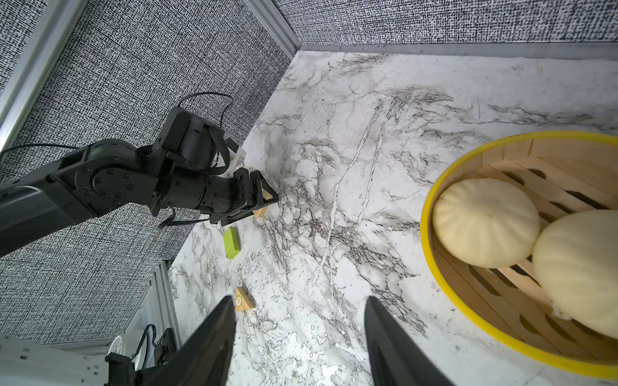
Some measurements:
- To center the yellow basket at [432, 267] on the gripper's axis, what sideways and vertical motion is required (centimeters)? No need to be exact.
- 12 cm to the right; 6 cm down.
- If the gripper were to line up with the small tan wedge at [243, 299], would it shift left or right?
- Left.
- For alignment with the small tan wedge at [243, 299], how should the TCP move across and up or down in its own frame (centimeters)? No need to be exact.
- 10 cm to the left; 26 cm down.
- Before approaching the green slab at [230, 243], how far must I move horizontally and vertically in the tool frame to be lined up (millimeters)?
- 145 mm to the left; 228 mm down.
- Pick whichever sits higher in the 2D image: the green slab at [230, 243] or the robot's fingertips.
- The green slab at [230, 243].
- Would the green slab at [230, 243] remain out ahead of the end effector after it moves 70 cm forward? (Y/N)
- N.
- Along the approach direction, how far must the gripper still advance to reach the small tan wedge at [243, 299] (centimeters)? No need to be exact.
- 20 cm.
